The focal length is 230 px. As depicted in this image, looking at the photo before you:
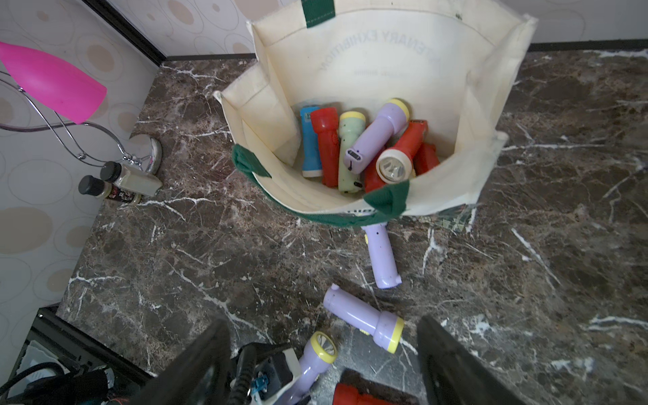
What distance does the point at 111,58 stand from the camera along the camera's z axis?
632mm

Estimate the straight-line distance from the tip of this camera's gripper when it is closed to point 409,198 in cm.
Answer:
12.4

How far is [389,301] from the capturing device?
36.2cm

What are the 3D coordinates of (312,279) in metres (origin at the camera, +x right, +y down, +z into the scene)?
(-0.019, 0.130, 0.405)

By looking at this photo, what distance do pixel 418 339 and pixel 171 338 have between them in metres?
0.538

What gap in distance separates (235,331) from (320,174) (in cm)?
31.3

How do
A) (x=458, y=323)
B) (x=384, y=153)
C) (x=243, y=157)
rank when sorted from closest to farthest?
(x=243, y=157), (x=384, y=153), (x=458, y=323)

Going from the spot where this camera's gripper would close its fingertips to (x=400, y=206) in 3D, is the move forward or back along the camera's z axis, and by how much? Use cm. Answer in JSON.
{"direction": "forward", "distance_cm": 8.4}

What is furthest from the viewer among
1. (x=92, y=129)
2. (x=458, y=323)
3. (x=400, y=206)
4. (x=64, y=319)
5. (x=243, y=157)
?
(x=92, y=129)

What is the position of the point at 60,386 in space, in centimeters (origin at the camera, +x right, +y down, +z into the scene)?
(-46.9, 31.0, 40.6)

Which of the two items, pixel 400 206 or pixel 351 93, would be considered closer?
pixel 400 206

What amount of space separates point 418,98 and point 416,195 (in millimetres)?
212

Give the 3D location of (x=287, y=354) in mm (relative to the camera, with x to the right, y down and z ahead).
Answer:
(-41, 168, 265)

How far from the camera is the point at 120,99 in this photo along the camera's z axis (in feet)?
2.187

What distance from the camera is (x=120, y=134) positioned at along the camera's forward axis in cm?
67.9

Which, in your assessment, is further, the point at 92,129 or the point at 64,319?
the point at 92,129

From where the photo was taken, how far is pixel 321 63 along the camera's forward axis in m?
0.343

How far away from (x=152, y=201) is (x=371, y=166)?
1.794 feet

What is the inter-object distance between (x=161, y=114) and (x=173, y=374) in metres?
0.753

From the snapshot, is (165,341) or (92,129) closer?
(165,341)

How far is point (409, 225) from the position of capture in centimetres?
38.1

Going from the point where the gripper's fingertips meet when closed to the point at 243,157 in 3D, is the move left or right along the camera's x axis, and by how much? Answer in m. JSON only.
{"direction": "left", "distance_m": 0.081}

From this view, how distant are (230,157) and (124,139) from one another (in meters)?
0.431

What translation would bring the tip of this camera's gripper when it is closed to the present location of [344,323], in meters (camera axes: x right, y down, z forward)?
(0.035, 0.136, 0.277)

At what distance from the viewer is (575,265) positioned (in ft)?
1.014

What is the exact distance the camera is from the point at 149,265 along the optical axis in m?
0.515

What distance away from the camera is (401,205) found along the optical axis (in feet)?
0.583
